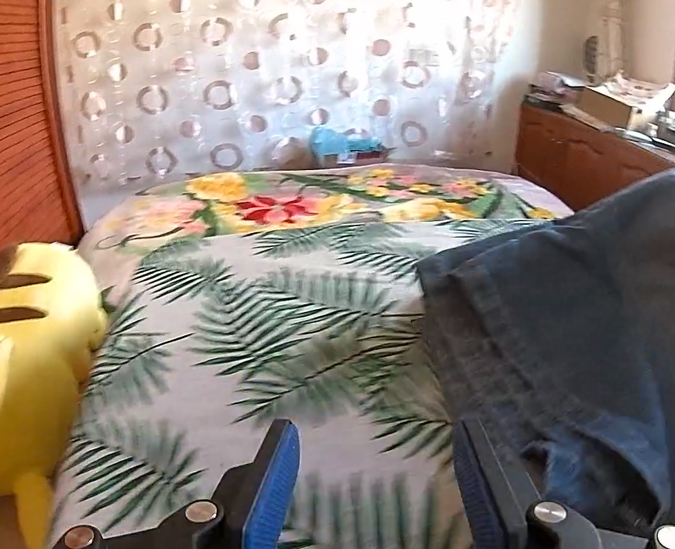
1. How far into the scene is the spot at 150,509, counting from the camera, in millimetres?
about 170 mm
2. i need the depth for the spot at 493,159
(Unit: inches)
about 80.3 in
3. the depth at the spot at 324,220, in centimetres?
about 103.9 cm
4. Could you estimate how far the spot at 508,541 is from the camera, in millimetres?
about 61 mm
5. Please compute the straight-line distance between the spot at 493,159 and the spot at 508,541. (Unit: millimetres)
about 2215 mm
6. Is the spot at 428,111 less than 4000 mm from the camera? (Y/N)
Y
